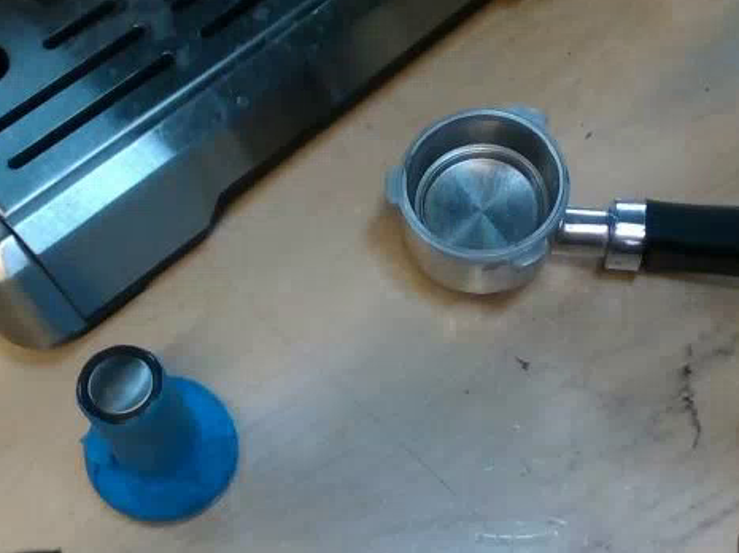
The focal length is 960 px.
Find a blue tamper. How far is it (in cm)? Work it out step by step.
Position in the image: (162, 439)
Edges: (84, 440), (232, 422)
Span in the image = √((232 - 84)² + (440 - 422)²) = 149 px
Physical span ≈ 4.9 cm
Distance from the camera = focal length · physical span / span in the image = 960 · 4.9 / 149 = 31.6 cm
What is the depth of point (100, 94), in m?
0.323
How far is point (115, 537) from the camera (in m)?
0.328
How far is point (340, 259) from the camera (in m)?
0.368
